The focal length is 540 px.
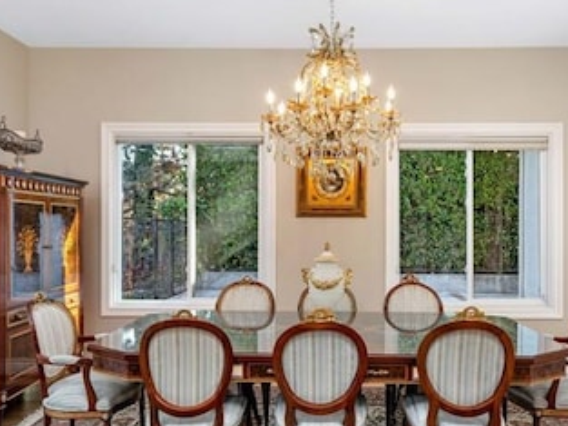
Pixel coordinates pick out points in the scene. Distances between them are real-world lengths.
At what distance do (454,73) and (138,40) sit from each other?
273 cm

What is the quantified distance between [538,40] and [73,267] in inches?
168

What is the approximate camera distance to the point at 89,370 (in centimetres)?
279

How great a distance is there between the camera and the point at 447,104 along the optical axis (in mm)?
4663

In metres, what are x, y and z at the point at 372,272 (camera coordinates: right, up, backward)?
(0.79, -0.53, -4.70)

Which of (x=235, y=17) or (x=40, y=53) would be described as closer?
(x=235, y=17)

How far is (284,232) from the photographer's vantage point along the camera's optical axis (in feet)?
15.6

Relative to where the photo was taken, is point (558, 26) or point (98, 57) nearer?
point (558, 26)

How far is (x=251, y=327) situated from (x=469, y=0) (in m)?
2.64

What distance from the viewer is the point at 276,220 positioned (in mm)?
4756

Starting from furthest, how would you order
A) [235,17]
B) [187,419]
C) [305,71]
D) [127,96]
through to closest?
[127,96] → [235,17] → [305,71] → [187,419]

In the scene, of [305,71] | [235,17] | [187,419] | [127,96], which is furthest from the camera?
[127,96]

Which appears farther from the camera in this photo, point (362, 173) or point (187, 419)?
point (362, 173)

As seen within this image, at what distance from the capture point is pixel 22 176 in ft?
12.2

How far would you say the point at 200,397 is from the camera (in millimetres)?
2390

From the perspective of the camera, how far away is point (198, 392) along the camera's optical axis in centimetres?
239

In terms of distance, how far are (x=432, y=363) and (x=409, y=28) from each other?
2849 millimetres

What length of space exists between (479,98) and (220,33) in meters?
2.29

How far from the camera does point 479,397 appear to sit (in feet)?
7.56

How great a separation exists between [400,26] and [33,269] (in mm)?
3240

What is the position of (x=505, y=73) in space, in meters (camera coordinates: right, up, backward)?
(1.94, 1.22, -4.63)

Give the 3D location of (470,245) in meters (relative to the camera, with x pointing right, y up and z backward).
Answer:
(1.71, -0.30, -4.81)

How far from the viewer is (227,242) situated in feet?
16.1
